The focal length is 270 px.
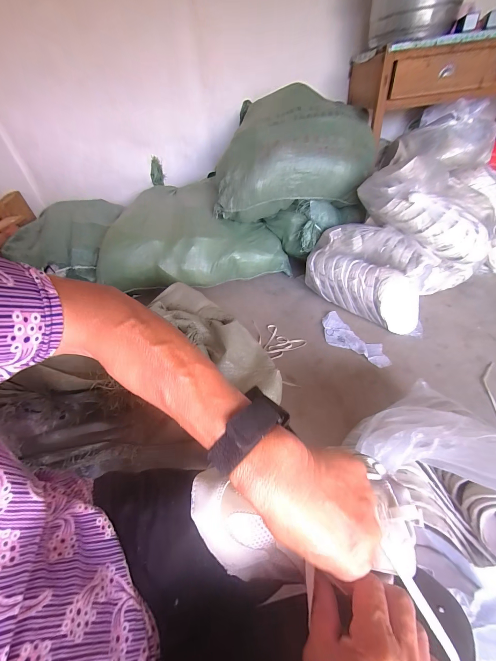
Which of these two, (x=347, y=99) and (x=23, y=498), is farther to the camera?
(x=347, y=99)

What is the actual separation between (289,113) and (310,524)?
145.1cm

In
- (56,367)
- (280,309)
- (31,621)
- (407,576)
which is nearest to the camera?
(31,621)

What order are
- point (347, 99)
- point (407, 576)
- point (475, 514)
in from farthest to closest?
point (347, 99) → point (475, 514) → point (407, 576)

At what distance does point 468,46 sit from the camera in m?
1.025

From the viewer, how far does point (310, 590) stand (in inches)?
8.71

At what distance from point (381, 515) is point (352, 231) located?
99.0cm

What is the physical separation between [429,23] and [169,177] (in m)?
1.526

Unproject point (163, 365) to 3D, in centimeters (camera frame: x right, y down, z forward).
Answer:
(-6.2, 2.6, 19.6)

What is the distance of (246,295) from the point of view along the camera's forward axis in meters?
1.264

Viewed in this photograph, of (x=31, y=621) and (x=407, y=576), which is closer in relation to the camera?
(x=31, y=621)

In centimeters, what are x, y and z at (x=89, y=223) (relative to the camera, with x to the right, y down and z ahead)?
(-85.2, -57.3, 142.9)

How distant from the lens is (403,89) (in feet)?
3.693

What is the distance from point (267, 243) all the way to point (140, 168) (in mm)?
1218

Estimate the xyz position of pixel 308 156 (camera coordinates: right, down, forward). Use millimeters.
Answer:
(249, -716, 1092)

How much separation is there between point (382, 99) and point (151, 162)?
1.383 meters

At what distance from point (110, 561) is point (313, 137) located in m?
1.368

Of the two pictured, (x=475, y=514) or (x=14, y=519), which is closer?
(x=14, y=519)

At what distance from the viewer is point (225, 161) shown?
1.254 m

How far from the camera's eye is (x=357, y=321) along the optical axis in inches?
41.24

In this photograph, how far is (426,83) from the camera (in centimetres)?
109.4

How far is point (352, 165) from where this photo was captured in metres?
1.077

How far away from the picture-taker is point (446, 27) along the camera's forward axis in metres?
1.021
